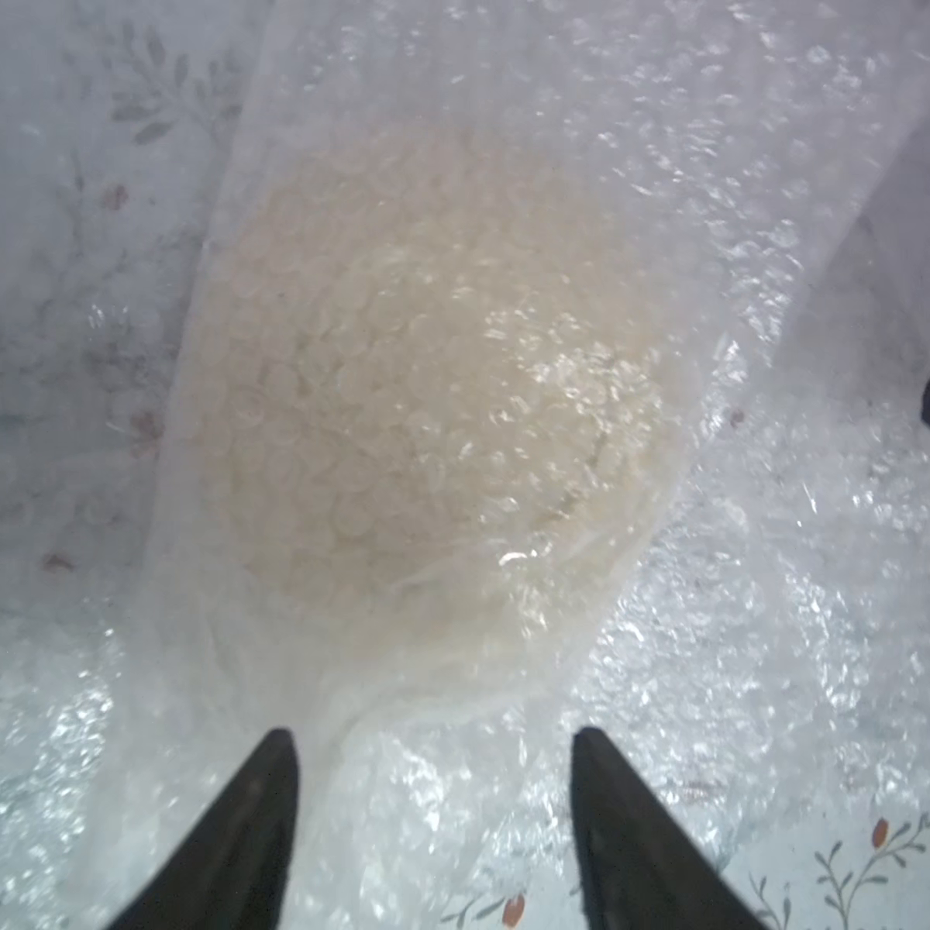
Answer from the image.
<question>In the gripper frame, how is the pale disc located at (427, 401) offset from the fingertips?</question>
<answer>7 mm to the left, 31 mm up, 89 mm forward</answer>
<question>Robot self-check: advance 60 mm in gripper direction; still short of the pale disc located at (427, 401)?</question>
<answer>Yes</answer>
